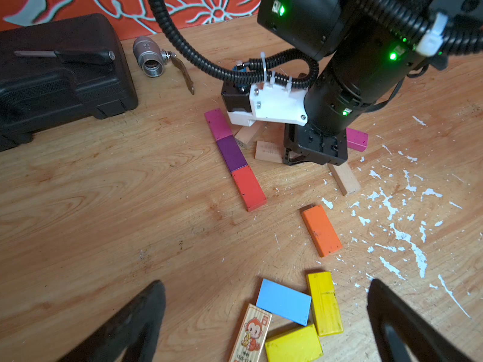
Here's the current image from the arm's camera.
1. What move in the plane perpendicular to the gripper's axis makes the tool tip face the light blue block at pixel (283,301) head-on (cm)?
2.0 right / 14.0 down
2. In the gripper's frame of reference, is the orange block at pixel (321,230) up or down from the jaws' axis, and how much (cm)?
9.7 down
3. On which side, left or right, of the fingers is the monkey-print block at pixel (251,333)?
left
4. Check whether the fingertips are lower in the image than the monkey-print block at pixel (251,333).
no
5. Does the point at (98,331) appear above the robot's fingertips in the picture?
no
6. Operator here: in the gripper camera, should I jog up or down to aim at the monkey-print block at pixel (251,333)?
down
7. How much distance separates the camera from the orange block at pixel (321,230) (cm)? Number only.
27.2
